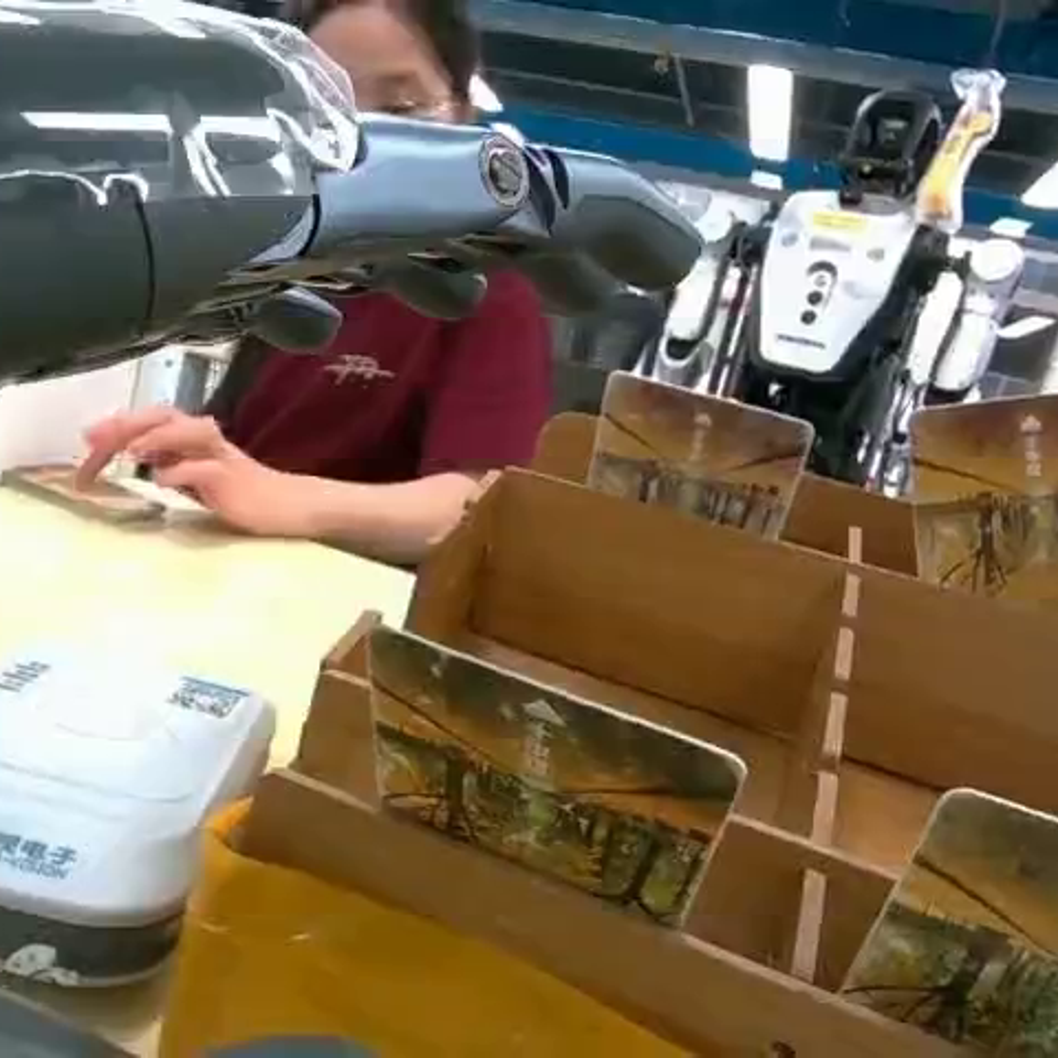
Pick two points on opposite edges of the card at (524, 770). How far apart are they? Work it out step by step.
True size ≈ 5.2 cm
Edge pixels: (372, 711), (713, 844)
Apparent size = sqrt((713 - 372)^2 + (844 - 711)^2) = 366 px
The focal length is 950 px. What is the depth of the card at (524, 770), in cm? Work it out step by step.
Depth = focal length * true size / apparent size = 950 * 5.2 / 366 = 13.5 cm
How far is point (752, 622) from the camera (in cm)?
24.2
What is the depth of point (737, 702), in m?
0.247
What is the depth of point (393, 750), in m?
0.145
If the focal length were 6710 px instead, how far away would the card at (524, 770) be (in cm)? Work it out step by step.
Depth = focal length * true size / apparent size = 6710 * 5.2 / 366 = 95.3 cm
